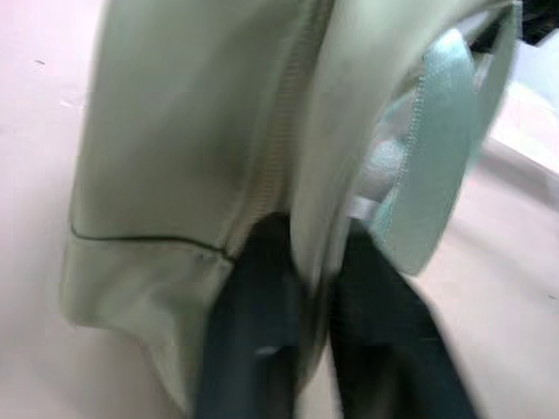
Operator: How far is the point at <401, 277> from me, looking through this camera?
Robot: 2.6 in
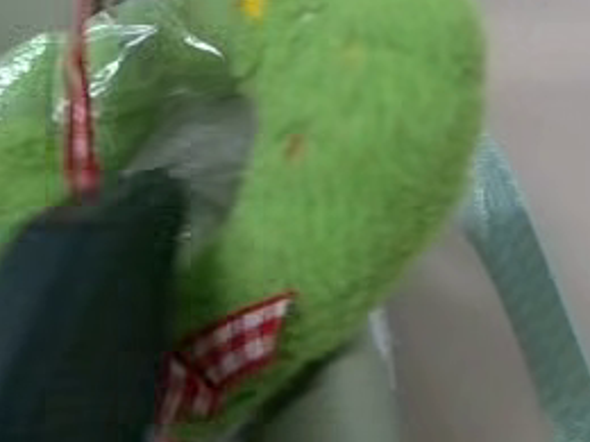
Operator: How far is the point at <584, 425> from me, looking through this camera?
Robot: 10.2 in
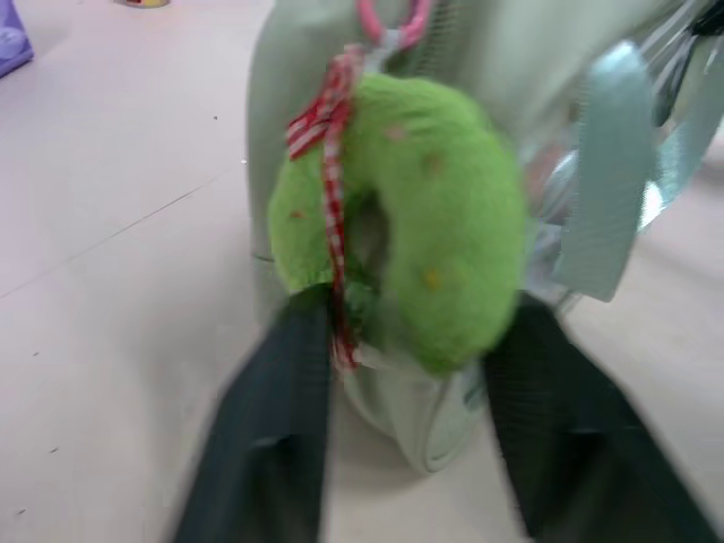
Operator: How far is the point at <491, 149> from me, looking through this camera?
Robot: 2.7 in
